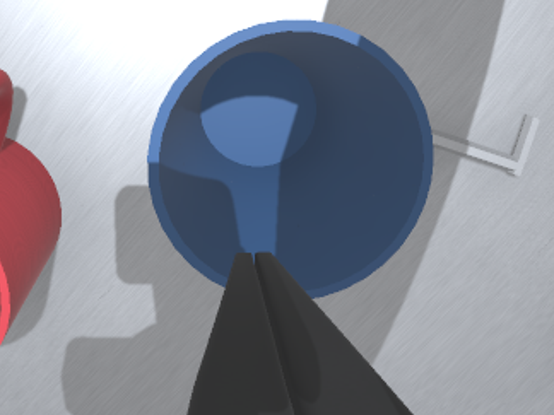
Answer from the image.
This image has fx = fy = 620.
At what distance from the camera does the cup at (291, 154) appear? 26.4 cm.
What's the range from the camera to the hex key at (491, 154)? 27.3 cm.
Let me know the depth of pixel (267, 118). 25.8 cm.
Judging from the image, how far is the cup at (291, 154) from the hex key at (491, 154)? 9.4 cm.
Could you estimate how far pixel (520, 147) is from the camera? 27.5 cm.
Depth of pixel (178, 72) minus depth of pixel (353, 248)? 6.4 cm.
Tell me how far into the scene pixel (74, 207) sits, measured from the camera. 26.3 cm.
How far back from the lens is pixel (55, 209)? 25.2 cm.
